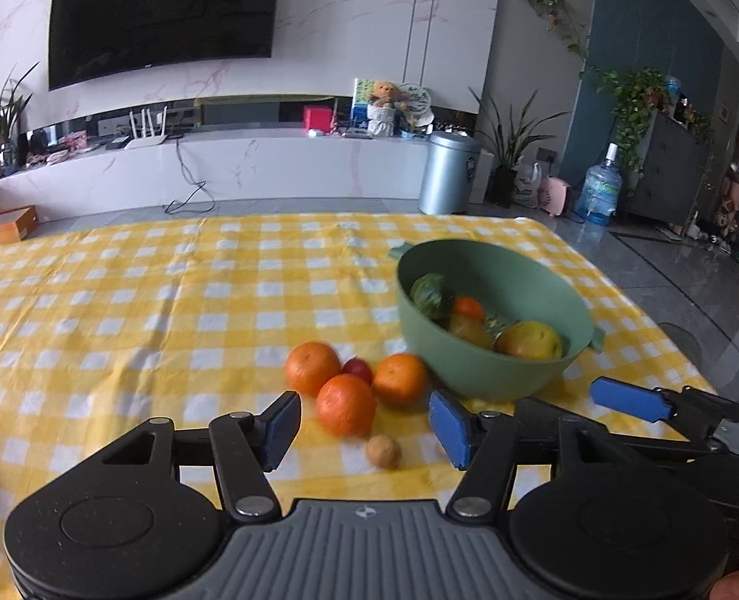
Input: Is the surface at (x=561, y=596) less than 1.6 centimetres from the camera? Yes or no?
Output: no
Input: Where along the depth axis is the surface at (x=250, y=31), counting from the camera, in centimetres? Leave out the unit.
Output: 131.0
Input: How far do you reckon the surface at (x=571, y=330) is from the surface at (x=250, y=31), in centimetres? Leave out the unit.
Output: 177.0
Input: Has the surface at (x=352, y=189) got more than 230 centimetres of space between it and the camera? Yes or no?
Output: no
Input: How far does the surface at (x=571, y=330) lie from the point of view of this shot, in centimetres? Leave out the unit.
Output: 32.9
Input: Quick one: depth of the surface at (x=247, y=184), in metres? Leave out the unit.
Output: 1.618
